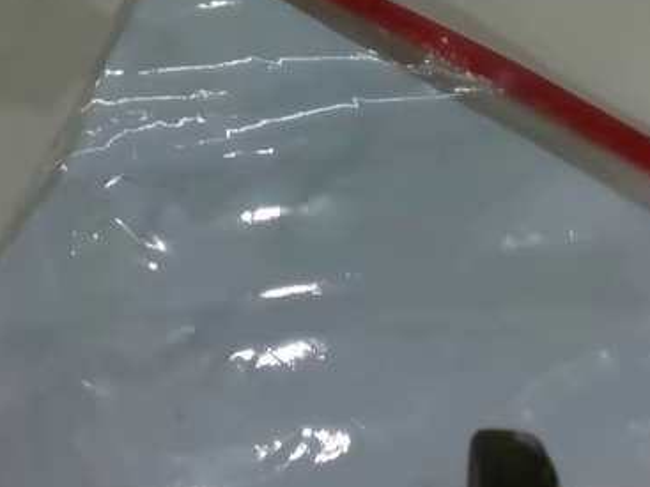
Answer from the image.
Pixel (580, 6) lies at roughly 0.340 m from the camera.
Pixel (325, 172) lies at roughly 0.352 m from the camera.
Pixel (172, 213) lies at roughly 0.370 m from the camera.
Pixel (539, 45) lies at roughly 0.341 m from the camera.
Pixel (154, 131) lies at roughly 0.381 m from the camera.
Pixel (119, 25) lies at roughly 0.401 m from the camera.
